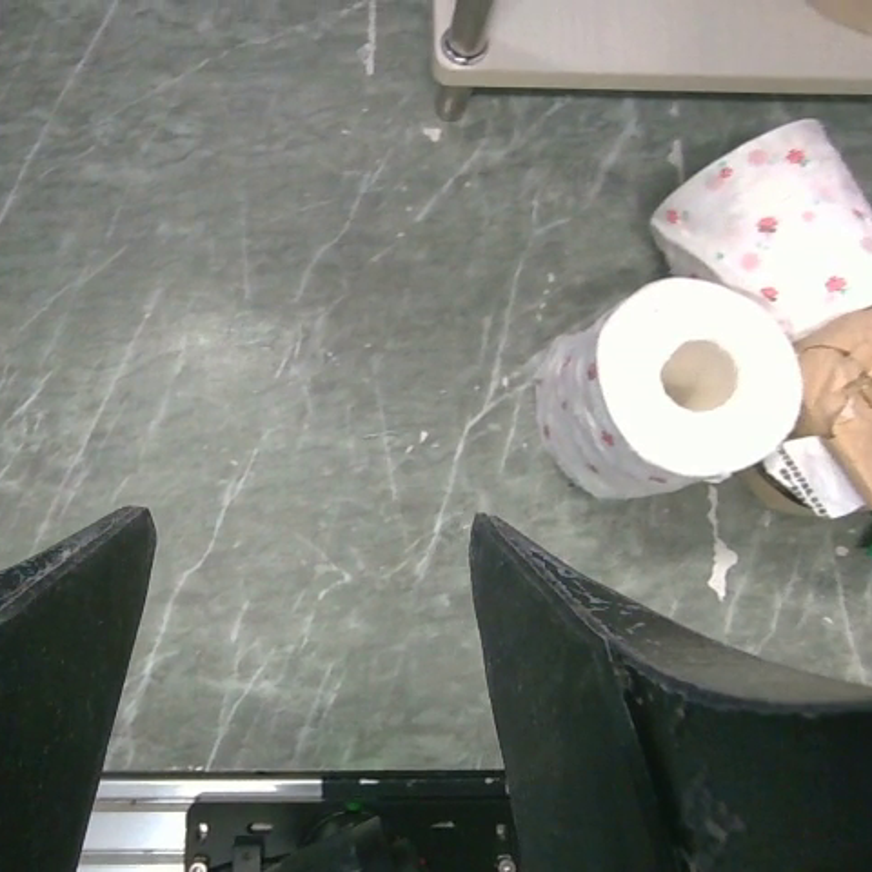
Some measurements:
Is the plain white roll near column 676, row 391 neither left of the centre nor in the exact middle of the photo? yes
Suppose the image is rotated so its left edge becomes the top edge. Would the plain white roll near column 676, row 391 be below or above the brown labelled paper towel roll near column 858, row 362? above
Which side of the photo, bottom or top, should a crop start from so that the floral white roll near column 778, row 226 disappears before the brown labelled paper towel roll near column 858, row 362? top
